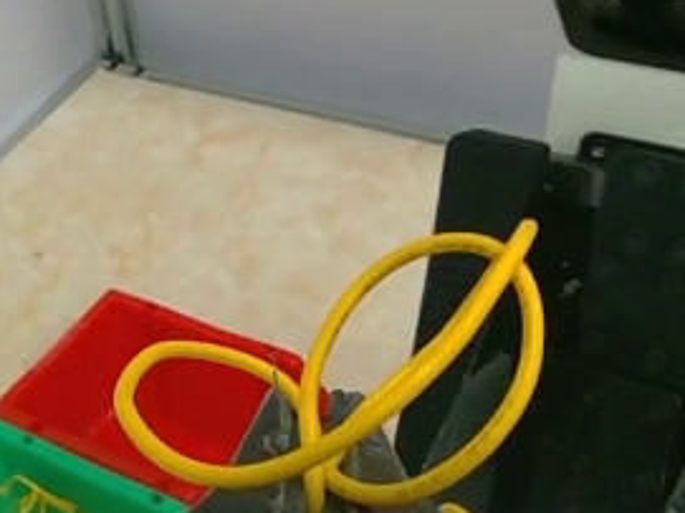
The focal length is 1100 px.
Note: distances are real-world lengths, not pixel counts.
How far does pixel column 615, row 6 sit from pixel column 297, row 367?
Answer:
45.1cm
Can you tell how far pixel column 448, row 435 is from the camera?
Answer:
22.8cm
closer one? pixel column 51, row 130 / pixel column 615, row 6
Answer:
pixel column 615, row 6
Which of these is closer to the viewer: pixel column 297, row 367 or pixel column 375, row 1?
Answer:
pixel column 297, row 367
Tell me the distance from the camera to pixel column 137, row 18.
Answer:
109.4cm
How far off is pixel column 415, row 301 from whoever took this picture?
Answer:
79.8cm
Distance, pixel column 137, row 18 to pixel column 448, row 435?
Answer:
93.7cm
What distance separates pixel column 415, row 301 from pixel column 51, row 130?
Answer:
39.4cm
